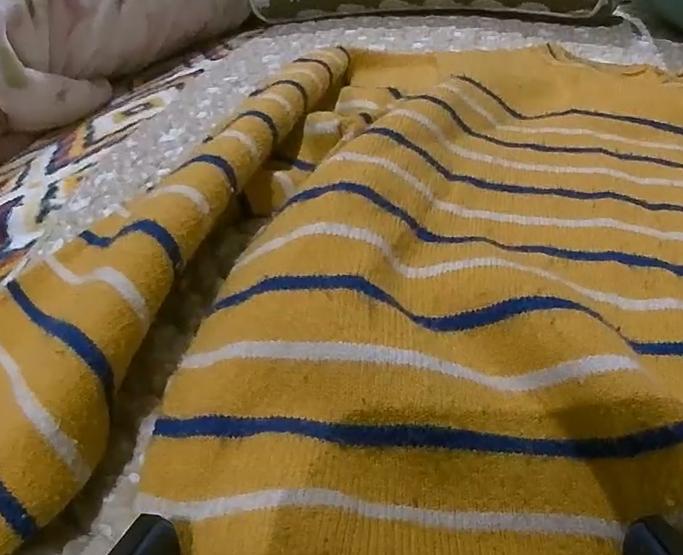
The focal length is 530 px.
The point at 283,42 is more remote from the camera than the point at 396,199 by 31.4cm.
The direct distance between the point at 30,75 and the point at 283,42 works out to 24.4cm.
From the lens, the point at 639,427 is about 9.6cm away.
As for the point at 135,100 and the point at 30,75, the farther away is the point at 135,100.
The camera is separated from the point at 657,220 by 17.2cm.
